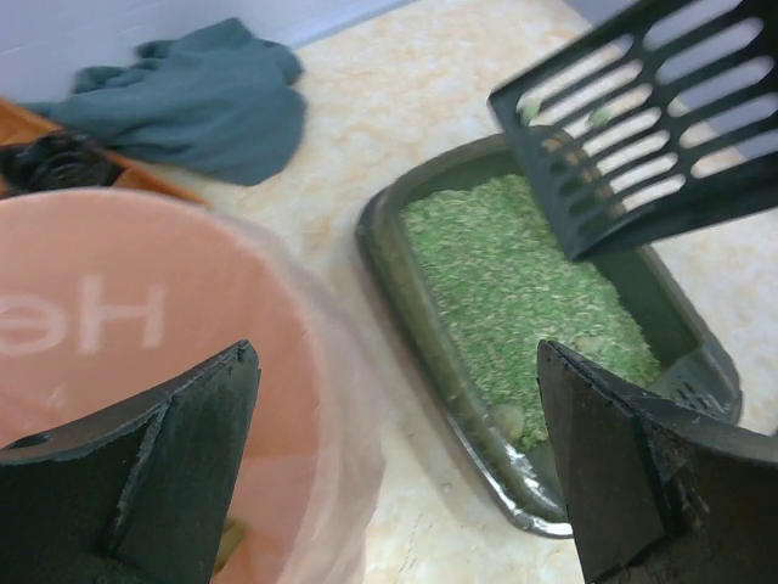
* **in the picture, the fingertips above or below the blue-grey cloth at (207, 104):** Below
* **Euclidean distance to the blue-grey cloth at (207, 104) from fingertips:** 43.1cm
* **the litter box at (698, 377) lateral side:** Right
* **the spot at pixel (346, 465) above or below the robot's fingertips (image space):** Below
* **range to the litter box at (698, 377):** 40.9cm
